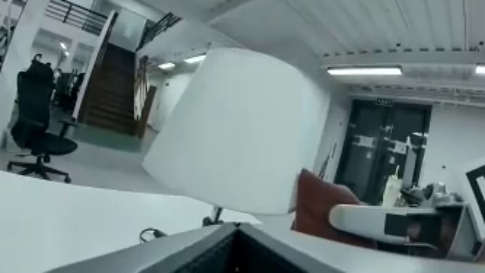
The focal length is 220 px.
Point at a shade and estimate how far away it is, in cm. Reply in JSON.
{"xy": [236, 143], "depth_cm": 22.1}
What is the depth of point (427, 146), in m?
3.303
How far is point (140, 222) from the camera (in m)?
0.501
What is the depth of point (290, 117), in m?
0.249
